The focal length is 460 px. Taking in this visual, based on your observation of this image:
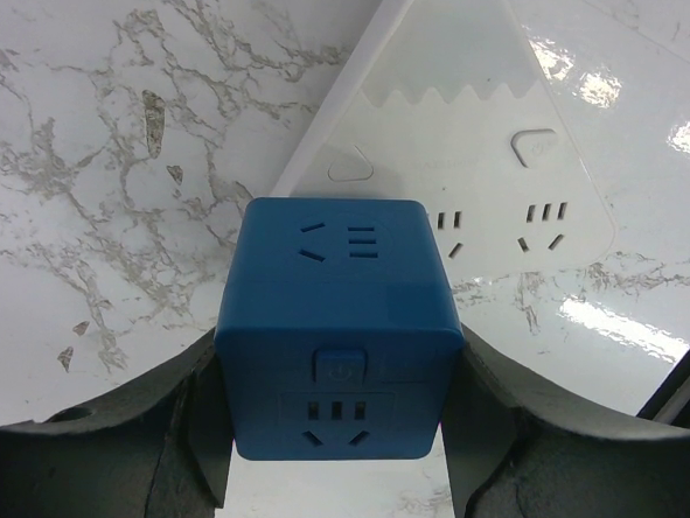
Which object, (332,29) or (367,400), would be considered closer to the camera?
(367,400)

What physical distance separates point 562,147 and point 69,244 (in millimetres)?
208

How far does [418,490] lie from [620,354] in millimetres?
142

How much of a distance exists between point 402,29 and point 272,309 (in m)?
0.096

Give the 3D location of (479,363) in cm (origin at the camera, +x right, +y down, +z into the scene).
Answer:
(2.9, 2.2, 9.8)

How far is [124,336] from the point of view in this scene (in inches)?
8.76

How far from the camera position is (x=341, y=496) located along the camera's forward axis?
0.894ft

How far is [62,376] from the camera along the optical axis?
228mm

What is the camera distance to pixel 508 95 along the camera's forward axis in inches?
6.04

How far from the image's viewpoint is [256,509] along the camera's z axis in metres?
0.271

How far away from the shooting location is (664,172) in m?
0.212

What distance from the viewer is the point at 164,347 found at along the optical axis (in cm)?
22.6

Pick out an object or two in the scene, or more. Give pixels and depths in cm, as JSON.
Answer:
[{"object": "white power strip", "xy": [492, 160], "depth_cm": 16.4}]

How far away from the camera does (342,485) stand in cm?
26.9

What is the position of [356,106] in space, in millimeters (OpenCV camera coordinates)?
(4, -50, 152)

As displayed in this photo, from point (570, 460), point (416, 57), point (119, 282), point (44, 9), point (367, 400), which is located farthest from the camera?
point (119, 282)

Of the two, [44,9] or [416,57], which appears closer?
[416,57]

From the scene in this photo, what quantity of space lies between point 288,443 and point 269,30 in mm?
150
